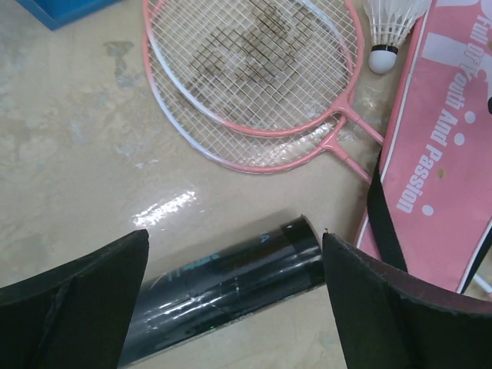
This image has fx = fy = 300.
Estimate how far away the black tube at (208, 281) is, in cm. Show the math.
Physical span ≈ 6.0 cm
Edges: (199, 259), (226, 323)
Span in the image = √((226 - 199)² + (323 - 259)²) = 69 px
Depth = focal length × physical span / span in the image = 300 × 6.0 / 69 = 26.1 cm
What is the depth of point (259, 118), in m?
0.315
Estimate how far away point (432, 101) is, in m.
0.286
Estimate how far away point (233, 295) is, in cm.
25.3
